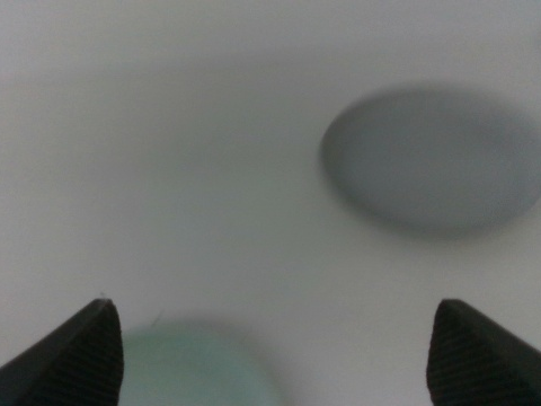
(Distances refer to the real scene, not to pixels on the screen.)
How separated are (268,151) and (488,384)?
394mm

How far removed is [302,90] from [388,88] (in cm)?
8.4

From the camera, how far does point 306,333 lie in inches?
14.69

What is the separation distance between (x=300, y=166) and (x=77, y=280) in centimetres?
21.5

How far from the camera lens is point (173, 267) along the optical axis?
0.42 m

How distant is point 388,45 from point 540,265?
280 mm

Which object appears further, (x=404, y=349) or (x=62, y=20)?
(x=62, y=20)

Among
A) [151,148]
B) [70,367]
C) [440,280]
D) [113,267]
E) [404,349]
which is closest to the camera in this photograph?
[70,367]

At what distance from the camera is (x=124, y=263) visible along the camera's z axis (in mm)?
424

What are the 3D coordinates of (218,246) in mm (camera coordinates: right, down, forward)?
(-44, 36, 424)

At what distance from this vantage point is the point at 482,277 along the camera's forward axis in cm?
38.1

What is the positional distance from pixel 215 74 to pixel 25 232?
0.25 meters

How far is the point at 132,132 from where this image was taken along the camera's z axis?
20.06 inches

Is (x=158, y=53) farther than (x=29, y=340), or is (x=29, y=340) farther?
(x=158, y=53)

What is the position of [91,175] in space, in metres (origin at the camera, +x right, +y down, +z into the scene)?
(-0.171, -0.026, 0.481)

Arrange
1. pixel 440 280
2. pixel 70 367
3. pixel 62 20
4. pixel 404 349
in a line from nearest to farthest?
pixel 70 367 < pixel 404 349 < pixel 440 280 < pixel 62 20

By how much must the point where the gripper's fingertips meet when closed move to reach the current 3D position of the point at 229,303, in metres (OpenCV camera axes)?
(-0.033, 0.047, 0.274)

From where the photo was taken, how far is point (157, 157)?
0.49m

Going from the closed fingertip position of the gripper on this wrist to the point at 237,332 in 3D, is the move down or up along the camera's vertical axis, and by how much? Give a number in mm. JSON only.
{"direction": "down", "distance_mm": 65}

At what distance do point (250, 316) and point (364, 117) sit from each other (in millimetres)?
224

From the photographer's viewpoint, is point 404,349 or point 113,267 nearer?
point 404,349

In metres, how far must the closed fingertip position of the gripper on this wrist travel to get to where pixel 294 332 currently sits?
0.26

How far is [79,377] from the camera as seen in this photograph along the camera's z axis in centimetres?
9.2

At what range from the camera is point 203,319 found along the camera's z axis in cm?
38.7

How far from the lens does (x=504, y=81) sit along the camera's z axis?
0.49m

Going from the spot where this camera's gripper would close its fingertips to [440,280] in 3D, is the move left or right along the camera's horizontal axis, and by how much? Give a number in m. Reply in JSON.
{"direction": "right", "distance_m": 0.124}

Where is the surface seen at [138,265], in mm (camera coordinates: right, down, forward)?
(-111, 52, 422)
